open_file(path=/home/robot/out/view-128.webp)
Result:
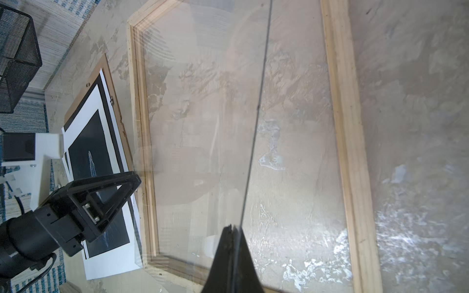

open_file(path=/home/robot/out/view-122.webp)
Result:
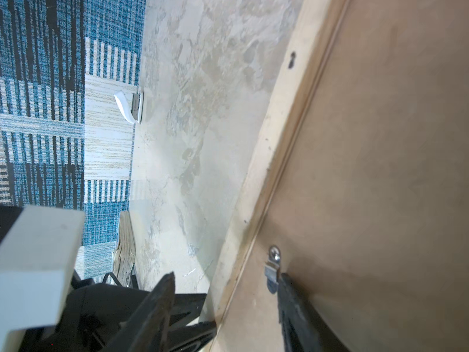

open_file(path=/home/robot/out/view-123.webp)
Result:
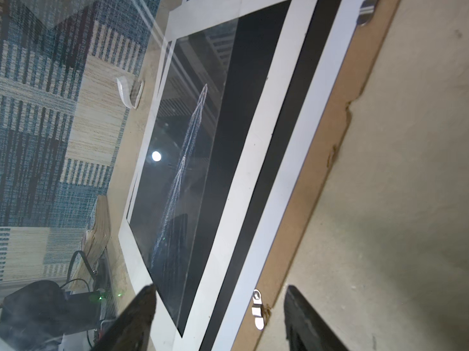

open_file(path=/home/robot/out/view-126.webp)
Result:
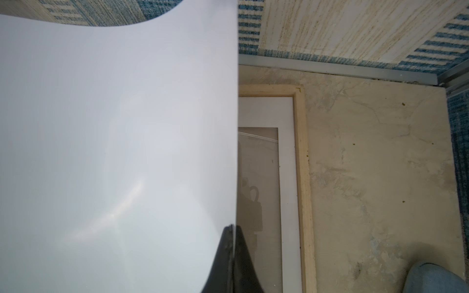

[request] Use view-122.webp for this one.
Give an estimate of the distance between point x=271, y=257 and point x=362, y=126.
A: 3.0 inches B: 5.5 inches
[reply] A
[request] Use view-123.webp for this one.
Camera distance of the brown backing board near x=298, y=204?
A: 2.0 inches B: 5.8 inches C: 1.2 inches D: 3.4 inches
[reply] B
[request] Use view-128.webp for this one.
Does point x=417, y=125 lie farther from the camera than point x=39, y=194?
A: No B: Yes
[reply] A
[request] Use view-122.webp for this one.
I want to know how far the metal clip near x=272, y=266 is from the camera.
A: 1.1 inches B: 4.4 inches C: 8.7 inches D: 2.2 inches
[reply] B
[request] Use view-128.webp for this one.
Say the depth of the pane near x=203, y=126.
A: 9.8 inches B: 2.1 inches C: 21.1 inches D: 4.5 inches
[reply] A
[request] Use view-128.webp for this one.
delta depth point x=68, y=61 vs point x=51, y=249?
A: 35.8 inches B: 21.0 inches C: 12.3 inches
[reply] C
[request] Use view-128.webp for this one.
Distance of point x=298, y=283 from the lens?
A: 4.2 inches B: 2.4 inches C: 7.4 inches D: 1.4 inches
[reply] C
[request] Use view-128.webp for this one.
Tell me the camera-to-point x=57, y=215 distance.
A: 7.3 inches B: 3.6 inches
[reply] A
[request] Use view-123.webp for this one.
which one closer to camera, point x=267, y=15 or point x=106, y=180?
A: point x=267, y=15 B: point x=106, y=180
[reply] A
